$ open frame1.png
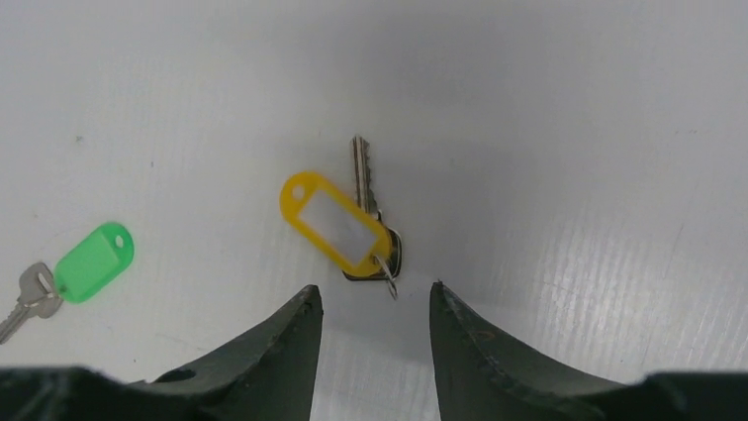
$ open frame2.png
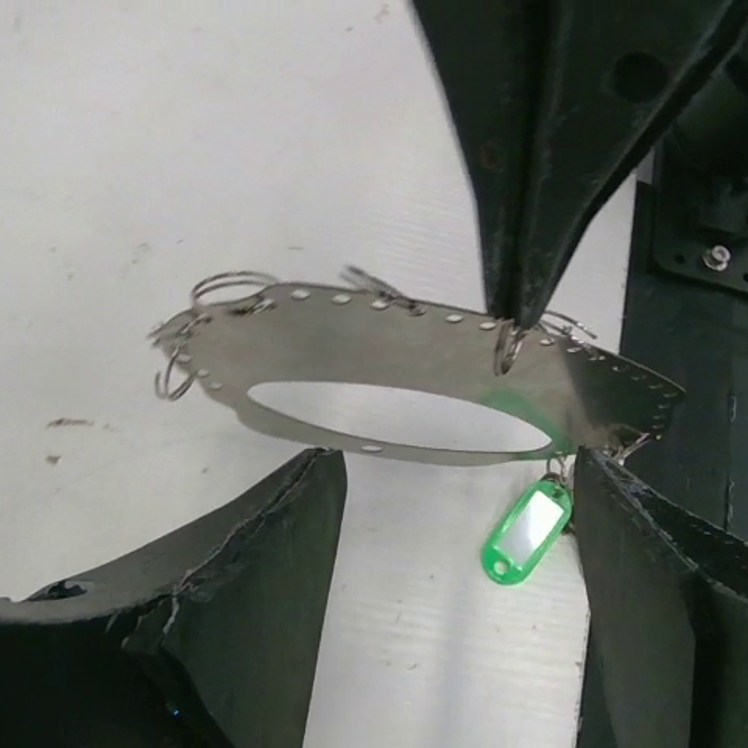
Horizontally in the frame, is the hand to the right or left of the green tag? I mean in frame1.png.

Right.

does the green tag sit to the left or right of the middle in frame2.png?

Right.

